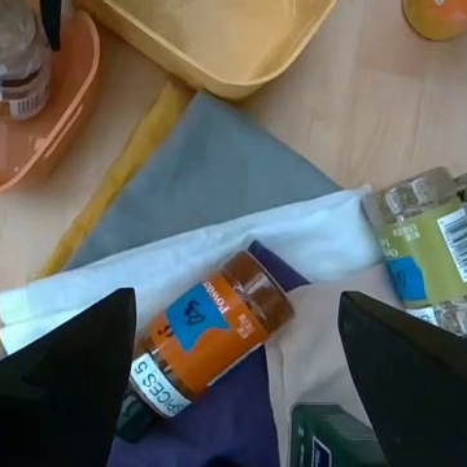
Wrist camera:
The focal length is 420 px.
Give your best guess for how wide the orange jar seen at (215, 324) is. Answer in millimeters. Answer: roughly 41 mm
Whats the length of the orange jar seen at (215, 324)
Answer in millimeters. Answer: roughly 83 mm
Depth to the orange jar seen at (215, 324), please. Answer in millimeters. Answer: roughly 198 mm
